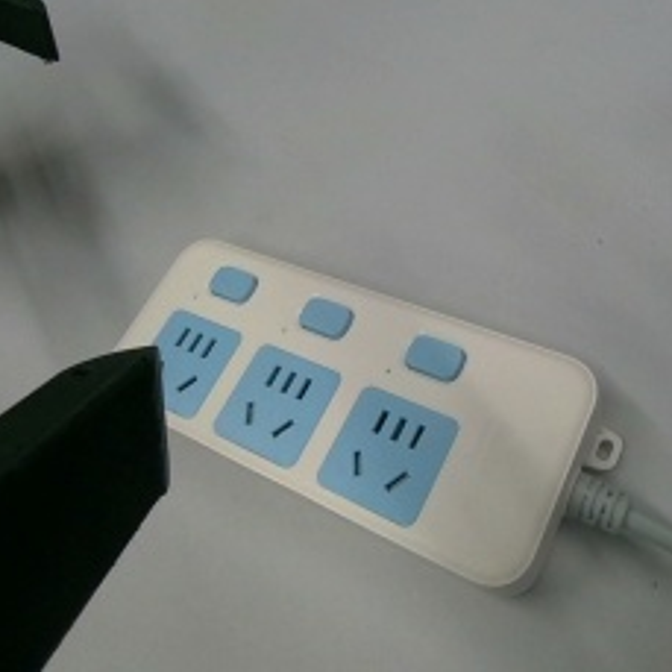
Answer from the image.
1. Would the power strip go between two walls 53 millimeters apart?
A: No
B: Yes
A
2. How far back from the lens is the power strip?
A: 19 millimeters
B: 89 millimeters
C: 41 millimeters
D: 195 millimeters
D
